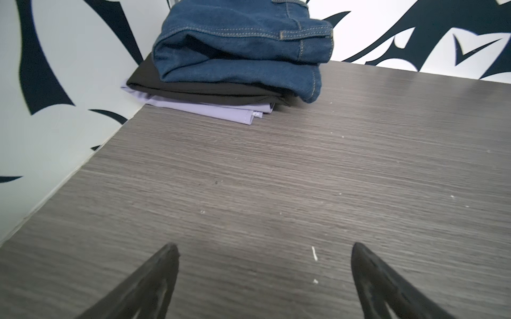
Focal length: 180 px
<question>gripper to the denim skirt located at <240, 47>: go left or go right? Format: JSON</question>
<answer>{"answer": "left"}</answer>
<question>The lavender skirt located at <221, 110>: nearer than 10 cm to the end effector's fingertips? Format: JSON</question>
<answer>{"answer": false}</answer>
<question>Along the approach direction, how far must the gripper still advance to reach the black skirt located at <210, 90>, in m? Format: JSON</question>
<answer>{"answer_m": 0.163}</answer>
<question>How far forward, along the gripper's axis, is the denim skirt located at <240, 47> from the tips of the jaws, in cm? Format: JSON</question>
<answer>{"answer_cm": 18.1}</answer>
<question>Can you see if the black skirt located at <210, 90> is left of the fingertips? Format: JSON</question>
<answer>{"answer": true}</answer>
